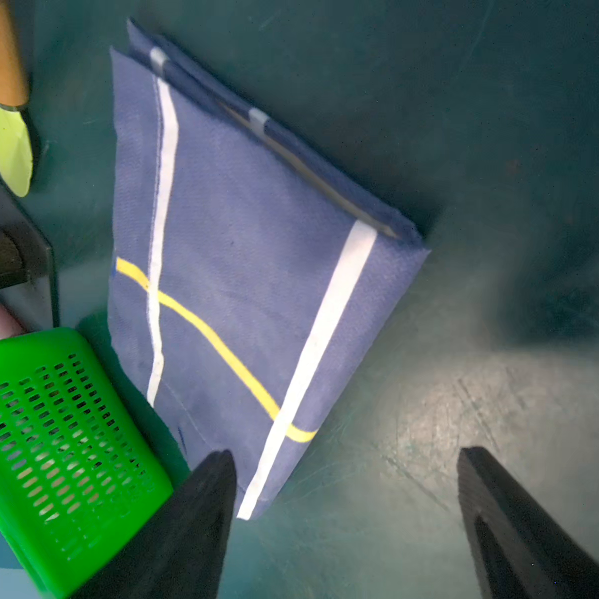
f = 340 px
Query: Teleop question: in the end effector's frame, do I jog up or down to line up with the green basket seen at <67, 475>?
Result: down
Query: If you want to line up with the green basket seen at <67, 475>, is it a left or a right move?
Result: left
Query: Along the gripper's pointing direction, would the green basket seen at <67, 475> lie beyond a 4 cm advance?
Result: yes
